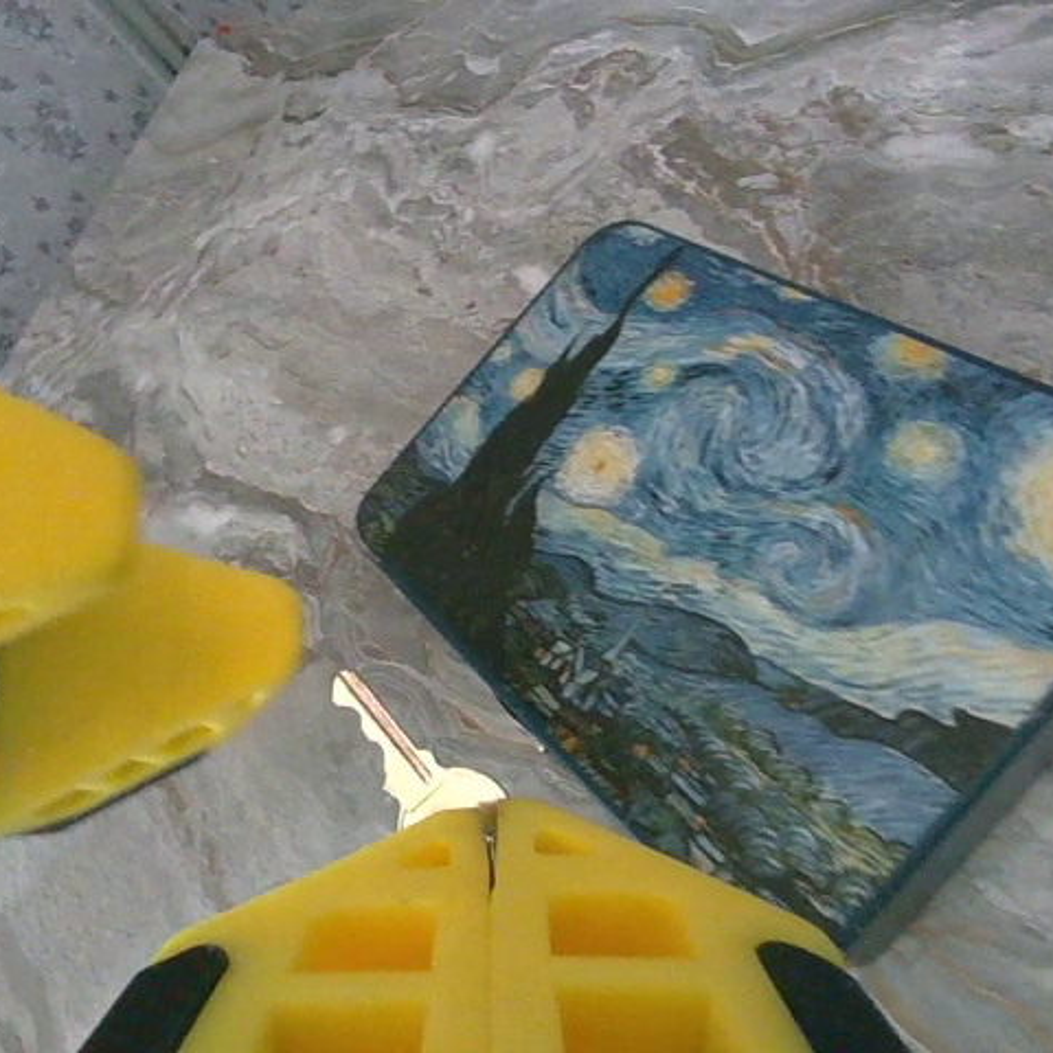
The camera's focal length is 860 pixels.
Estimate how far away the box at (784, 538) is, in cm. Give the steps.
Real size ≈ 12.7 cm
Edges: (579, 777), (950, 347)
Size in the image = √((950 - 579)² + (777 - 347)²) = 568 px
Depth = focal length · real size / size in the image = 860 · 12.7 / 568 = 19.2 cm
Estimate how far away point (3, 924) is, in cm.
36.9
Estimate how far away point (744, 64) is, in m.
0.37
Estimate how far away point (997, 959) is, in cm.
20.0
